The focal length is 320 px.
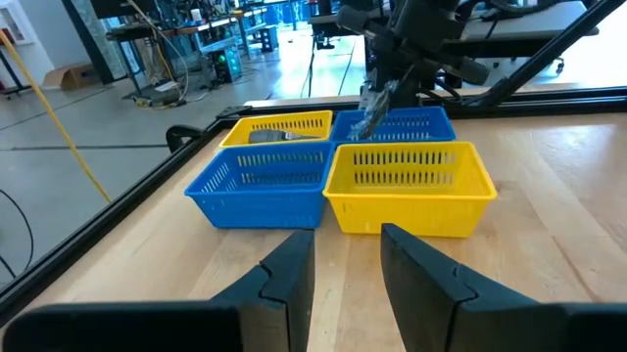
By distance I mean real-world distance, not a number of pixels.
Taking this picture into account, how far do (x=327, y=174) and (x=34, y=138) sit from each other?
4.72 metres

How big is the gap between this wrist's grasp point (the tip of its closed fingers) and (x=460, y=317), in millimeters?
55

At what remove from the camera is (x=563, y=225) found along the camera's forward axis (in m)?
0.30

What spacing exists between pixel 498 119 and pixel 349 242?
1.246 feet

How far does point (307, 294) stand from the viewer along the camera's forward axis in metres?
0.09

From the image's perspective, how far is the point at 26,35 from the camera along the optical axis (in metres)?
4.73

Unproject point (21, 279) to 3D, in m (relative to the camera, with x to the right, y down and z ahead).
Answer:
(-0.296, 0.100, 0.316)

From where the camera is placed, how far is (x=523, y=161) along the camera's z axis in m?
0.41

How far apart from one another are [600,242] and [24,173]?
3.78m

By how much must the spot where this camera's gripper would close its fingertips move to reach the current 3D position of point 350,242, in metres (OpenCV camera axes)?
(0.025, 0.044, 0.215)

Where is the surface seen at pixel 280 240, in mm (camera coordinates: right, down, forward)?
(-38, 65, 342)

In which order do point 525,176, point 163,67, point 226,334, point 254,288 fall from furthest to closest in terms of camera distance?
point 163,67 → point 525,176 → point 254,288 → point 226,334

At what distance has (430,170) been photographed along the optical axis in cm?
37.9

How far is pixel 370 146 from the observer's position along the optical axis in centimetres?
37.8

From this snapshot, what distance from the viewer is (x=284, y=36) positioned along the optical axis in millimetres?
4862

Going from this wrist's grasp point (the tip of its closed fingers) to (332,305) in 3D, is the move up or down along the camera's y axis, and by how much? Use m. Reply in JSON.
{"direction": "down", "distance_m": 0.085}

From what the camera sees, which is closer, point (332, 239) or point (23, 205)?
point (332, 239)

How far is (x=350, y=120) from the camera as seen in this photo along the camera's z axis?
1.553ft

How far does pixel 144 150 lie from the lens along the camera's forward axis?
2.88 meters

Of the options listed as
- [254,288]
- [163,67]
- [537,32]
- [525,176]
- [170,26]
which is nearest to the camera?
[254,288]

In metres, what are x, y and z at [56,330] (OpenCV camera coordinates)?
(-0.030, 0.018, 0.037)

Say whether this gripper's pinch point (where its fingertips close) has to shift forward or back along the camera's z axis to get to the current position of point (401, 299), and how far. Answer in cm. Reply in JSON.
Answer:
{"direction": "back", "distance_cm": 2.3}

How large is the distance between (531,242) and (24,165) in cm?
396.7

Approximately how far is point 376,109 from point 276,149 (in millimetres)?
137

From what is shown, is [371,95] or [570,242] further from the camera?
[371,95]

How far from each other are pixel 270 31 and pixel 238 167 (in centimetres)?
493.4

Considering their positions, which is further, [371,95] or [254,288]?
[371,95]
